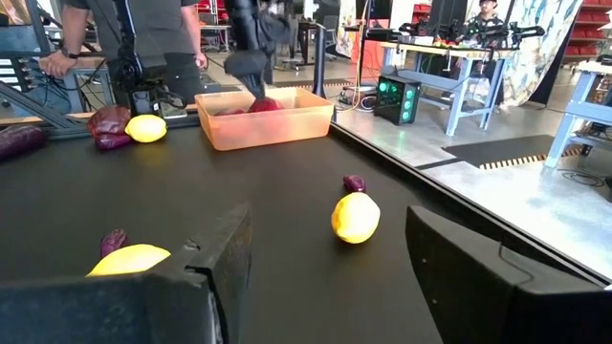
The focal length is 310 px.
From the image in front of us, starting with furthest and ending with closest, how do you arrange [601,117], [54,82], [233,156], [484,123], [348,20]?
[348,20] → [484,123] → [601,117] → [54,82] → [233,156]

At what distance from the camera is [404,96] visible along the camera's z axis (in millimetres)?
3484

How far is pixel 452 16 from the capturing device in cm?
328.4

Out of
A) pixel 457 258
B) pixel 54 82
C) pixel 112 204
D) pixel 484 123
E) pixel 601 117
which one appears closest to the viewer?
pixel 457 258

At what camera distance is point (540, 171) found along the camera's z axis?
2600mm

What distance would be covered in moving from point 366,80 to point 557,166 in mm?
2805

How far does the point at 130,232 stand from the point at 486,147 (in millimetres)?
3372

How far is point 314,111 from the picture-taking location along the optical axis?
619 mm

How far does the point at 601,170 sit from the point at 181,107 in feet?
11.281

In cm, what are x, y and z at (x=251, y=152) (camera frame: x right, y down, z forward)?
(-10.0, -3.4, 56.9)

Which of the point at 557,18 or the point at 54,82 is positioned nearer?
the point at 54,82

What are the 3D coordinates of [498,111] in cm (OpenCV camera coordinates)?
(266.5, -82.4, 422.8)

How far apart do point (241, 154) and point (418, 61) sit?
369.1 centimetres

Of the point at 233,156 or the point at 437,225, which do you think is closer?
the point at 437,225

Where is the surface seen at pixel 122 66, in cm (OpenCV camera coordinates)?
(-36.2, -20.8, 60.7)

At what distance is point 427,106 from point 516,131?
3.777 feet

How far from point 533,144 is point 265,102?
11.490ft

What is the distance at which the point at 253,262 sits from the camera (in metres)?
0.313

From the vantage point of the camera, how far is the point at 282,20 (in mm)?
525

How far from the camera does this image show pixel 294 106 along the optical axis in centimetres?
79.4

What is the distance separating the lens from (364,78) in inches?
191.72

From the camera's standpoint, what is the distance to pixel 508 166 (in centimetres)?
266.0

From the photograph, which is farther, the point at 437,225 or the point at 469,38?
the point at 469,38
